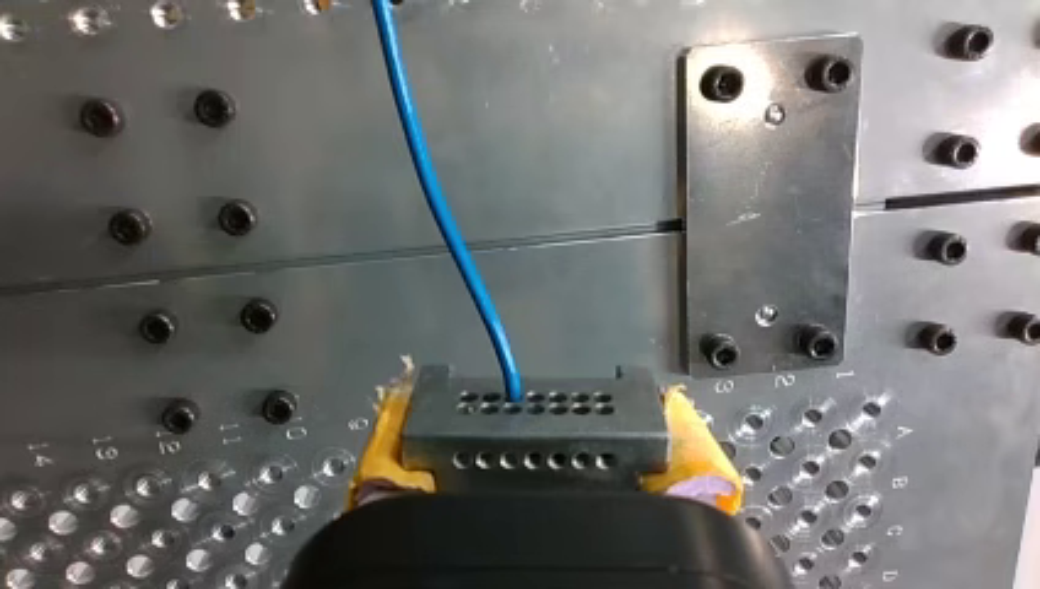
Q1. Jaw opening for the bolted metal plate seen at <771, 128>?
A1. 4.8 cm

Q2. How far is the bolted metal plate seen at <771, 128> from me, looking through this camera?
A2. 21.2 cm

Q3. Give me the longest visible dimension of the bolted metal plate seen at <771, 128>.
A3. 9.8 cm

